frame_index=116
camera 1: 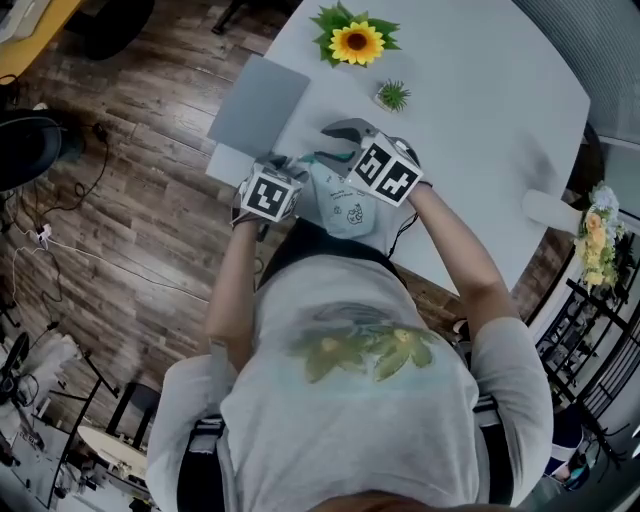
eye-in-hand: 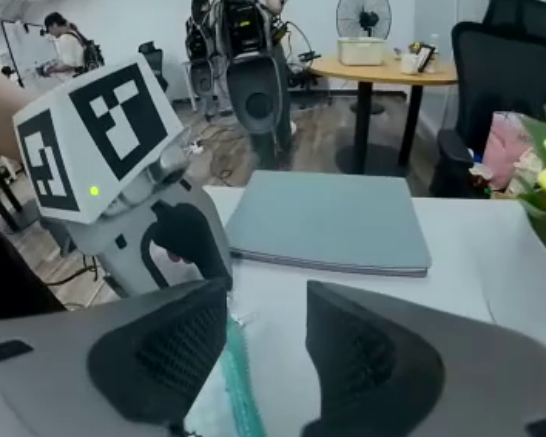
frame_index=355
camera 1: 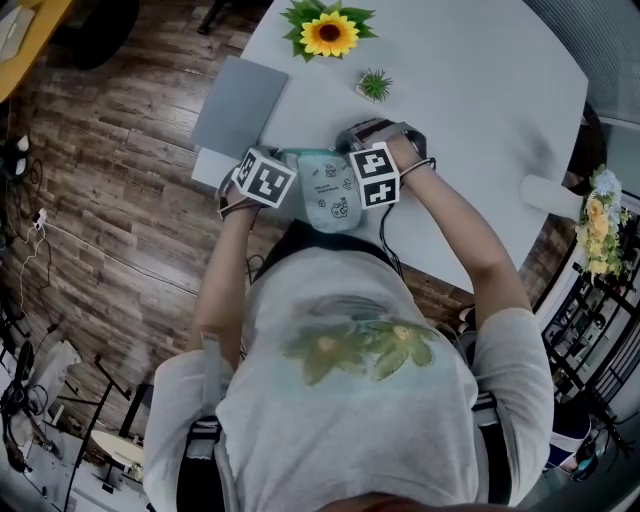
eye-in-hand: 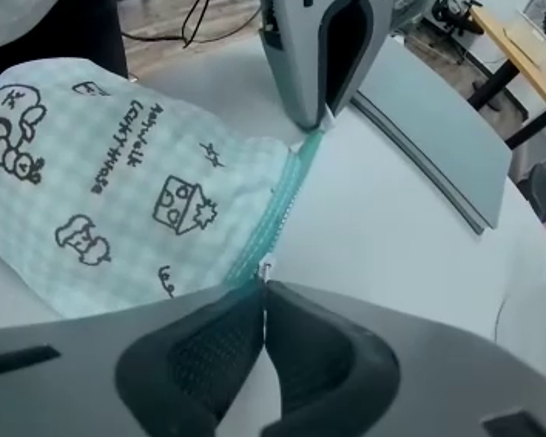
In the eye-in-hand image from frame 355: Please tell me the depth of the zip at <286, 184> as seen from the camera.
130mm
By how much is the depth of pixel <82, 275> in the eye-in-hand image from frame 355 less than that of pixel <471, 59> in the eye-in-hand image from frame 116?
503mm
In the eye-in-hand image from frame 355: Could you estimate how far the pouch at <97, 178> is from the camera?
83mm
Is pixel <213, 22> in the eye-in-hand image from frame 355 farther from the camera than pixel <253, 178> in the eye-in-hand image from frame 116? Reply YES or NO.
YES
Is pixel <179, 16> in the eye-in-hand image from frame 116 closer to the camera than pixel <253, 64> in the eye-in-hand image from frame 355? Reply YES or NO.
NO
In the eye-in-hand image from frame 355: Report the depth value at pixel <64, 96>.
70mm
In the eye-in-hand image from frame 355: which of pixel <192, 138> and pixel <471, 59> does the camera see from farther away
pixel <471, 59>
